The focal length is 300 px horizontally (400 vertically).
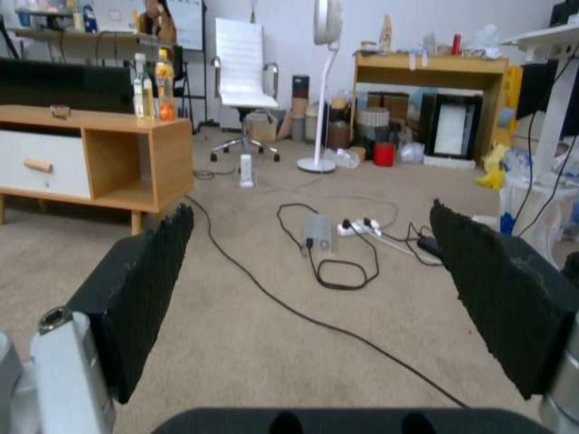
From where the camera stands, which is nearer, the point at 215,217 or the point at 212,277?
the point at 212,277

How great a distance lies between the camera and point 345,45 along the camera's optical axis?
3747mm

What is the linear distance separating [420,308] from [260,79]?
227.2 cm

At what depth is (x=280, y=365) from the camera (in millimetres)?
766

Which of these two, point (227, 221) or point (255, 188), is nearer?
point (227, 221)

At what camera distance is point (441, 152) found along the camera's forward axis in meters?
2.899

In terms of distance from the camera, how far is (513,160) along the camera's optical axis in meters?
2.427

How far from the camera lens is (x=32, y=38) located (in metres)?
2.436

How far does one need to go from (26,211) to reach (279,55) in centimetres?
317.6

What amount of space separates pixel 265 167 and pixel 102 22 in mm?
1554

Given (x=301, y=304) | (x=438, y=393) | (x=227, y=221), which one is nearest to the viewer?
(x=438, y=393)

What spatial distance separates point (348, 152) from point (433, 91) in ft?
4.630

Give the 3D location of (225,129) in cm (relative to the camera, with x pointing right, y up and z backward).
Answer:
(-88.0, 88.9, -398.5)

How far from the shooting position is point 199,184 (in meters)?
1.994

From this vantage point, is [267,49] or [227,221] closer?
[227,221]

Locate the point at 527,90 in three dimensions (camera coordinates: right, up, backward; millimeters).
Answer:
(3070, 1239, -3808)

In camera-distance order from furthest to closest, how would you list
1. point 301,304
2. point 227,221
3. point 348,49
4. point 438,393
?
point 348,49, point 227,221, point 301,304, point 438,393

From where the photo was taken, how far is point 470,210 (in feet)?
6.067

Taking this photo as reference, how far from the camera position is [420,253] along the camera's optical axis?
4.295 feet

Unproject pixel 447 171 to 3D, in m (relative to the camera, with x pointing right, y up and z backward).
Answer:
(1.407, 0.309, -2.642)

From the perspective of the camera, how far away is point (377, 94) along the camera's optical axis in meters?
3.590

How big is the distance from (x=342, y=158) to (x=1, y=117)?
2.135 meters

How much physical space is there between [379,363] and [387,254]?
1.873 ft
